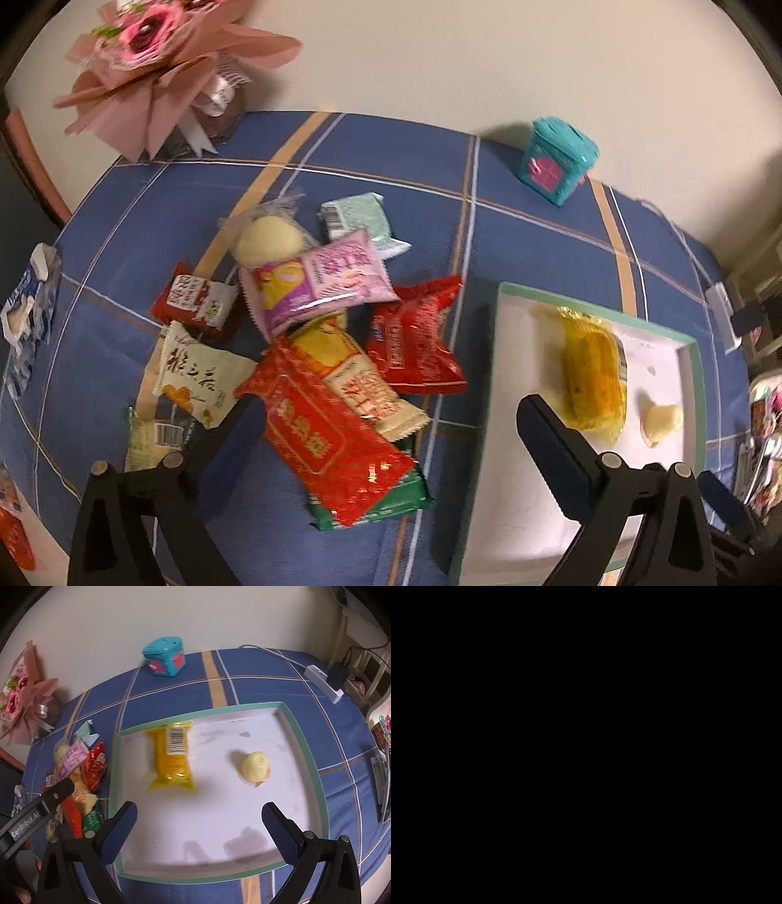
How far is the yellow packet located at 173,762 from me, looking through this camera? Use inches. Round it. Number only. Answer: 7
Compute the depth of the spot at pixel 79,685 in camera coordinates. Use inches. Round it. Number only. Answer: 14
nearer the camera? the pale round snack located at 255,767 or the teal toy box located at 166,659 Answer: pale round snack
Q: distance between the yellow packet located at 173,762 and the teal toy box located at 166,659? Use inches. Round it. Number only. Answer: 9
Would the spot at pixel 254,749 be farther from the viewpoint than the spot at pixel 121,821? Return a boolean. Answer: True
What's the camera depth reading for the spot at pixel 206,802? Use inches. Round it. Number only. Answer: 8
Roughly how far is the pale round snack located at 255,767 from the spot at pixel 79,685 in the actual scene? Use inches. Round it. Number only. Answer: 23
